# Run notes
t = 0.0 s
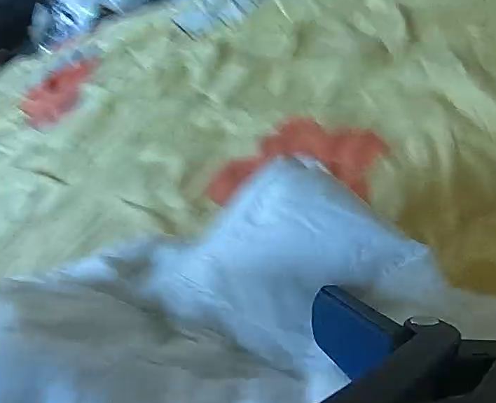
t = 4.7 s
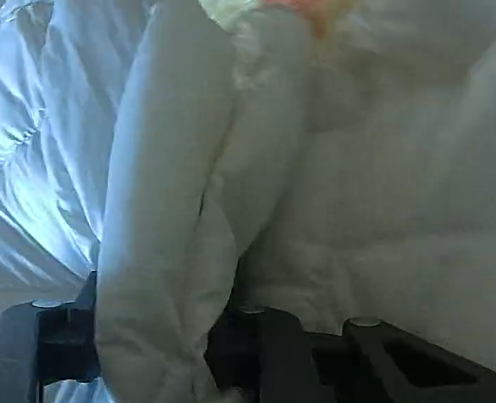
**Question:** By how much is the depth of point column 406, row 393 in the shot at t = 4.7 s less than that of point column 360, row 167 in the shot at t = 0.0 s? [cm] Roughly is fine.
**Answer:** 18

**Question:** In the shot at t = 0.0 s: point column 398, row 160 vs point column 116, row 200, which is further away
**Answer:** point column 116, row 200

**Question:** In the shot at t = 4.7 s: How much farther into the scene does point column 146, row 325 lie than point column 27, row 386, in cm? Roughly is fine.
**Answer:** 3

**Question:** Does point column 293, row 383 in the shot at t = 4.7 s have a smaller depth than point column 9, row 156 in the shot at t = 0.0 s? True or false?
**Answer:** true

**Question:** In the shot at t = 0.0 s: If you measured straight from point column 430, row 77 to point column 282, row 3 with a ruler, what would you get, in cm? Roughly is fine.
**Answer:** 21

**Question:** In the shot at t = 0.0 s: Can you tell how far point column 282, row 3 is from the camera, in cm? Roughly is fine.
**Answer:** 45

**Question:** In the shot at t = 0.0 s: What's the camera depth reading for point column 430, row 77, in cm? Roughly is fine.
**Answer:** 29

